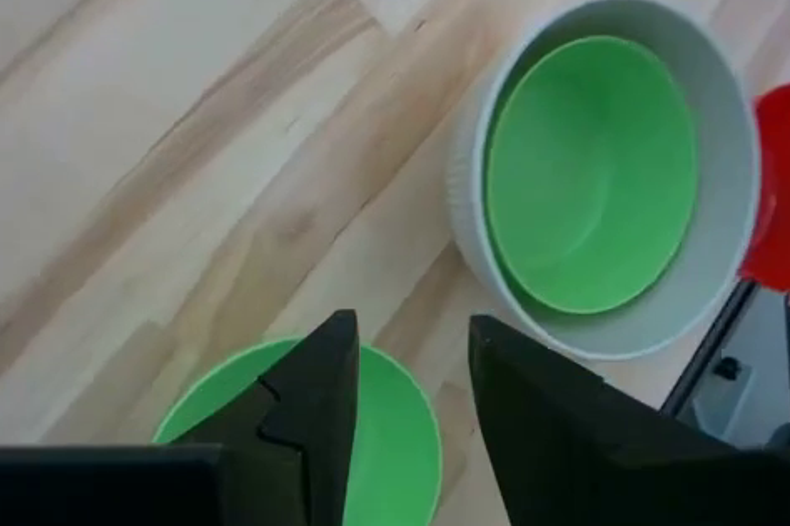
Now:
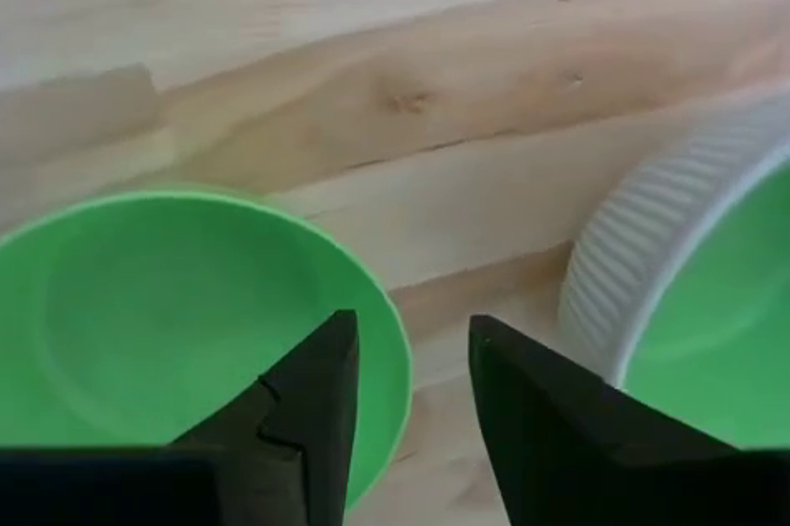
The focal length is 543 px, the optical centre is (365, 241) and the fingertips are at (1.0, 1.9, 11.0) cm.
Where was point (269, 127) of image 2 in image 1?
[236, 298]
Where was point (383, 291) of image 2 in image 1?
[368, 345]
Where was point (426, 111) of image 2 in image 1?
[314, 223]
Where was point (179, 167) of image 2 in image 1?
[204, 358]
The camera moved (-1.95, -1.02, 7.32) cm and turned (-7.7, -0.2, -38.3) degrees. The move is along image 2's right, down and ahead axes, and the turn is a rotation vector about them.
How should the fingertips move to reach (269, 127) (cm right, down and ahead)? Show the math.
In image 1: (236, 298)
Lens distortion: small, but the point shifts too little to triangulate reliably
Depth ~ 15.1 cm
Right of the camera = (x - centre x) * depth / focal length = (269 - 365) * 15.1 / 543 = -2.7 cm
Down from the camera = (y - centre y) * depth / focal length = (127 - 241) * 15.1 / 543 = -3.2 cm
From the fingertips = (right, down, depth) - fingertips = (-2.7, -3.2, 15.1) - (1.0, 1.9, 11.0) = (-3.7, -5.1, 4.1) cm
Between the fingers? no
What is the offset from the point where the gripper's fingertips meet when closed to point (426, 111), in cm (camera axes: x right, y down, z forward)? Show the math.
In image 1: (314, 223)
Lens distortion: small
With the camera's turn undone = (314, 223) rotated by (7.7, 0.2, 38.3) degrees = (361, 127)
Parallax in x = 361 - 426 = -65 px
Pixels from centre = 361 - 365 = -4 px
Depth = (focal length * move right - pixels from centre * move ahead) / parallax = (543 * (-1.95) - (-4) * 7.32) / (-65) = (-1058.85 - (-29.28)) / (-65) = -1029.57 / (-65) = 15.8 cm
Right of the camera = (x - centre x) * depth / focal length = (426 - 365) * 15.8 / 543 = 1.8 cm
Down from the camera = (y - centre y) * depth / focal length = (111 - 241) * 15.8 / 543 = -3.8 cm
From the fingertips = (right, down, depth) - fingertips = (1.8, -3.8, 15.8) - (1.0, 1.9, 11.0) = (0.8, -5.7, 4.8) cm
Between the fingers? no
